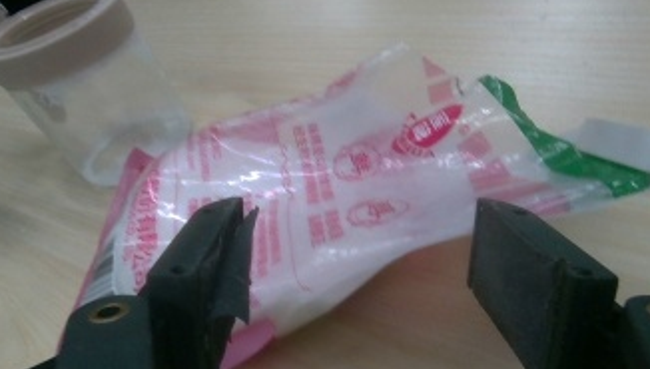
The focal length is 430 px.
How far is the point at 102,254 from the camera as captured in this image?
0.537 ft

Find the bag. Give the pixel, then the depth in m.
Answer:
(345, 188), 0.160 m

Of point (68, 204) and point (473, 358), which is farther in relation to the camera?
point (68, 204)

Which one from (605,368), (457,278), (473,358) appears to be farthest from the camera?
(457,278)

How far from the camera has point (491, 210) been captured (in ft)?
0.306

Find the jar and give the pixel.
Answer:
(84, 86)

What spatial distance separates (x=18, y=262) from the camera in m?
0.238

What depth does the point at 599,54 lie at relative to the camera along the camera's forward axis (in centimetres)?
25.0

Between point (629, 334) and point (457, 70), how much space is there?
0.757 ft

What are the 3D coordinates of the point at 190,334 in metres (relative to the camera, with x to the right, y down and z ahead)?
(-0.022, 0.024, 0.068)

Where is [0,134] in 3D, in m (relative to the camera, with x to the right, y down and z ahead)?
(-0.269, -0.041, 0.353)

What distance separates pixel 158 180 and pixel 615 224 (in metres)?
0.183

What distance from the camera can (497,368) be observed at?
0.146 metres

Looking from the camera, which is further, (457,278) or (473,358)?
(457,278)

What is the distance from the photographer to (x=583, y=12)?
0.284 metres

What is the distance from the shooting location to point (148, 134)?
0.257 m

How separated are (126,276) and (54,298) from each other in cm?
9.8

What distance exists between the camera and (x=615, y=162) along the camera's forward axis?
125 millimetres

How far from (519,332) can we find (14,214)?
11.91 inches
